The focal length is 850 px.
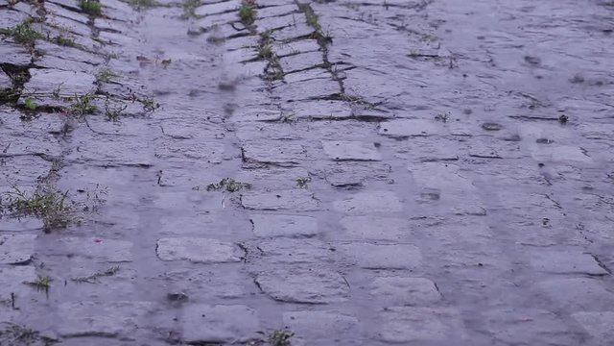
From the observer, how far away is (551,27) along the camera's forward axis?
652cm

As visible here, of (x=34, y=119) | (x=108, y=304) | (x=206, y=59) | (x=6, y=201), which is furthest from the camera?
(x=206, y=59)

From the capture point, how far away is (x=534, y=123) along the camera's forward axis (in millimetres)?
4938

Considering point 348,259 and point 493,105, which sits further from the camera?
point 493,105

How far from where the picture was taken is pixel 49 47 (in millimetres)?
5445

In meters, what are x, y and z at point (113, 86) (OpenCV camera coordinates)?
(-1.16, -0.52, 5.10)

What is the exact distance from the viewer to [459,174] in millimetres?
4250

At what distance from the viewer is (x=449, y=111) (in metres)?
5.00

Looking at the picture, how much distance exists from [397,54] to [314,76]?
73 cm

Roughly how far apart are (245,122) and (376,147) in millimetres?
783

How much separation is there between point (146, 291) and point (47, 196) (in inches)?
33.7

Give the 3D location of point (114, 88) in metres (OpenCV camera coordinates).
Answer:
(-1.15, -0.50, 5.08)

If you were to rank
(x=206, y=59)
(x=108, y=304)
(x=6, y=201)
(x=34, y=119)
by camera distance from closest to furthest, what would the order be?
(x=108, y=304), (x=6, y=201), (x=34, y=119), (x=206, y=59)

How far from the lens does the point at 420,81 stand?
17.8 ft

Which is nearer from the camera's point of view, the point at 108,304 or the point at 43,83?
the point at 108,304

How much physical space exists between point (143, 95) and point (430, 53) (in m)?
2.04

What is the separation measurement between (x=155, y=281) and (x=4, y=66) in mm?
2443

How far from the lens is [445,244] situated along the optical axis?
3.59 metres

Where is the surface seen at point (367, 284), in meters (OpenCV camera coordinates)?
(0.23, 0.43, 3.26)

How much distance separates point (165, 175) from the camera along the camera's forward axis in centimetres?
410

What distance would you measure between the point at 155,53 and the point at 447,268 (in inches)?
124

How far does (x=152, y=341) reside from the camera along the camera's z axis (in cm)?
283

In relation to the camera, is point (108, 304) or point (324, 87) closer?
point (108, 304)
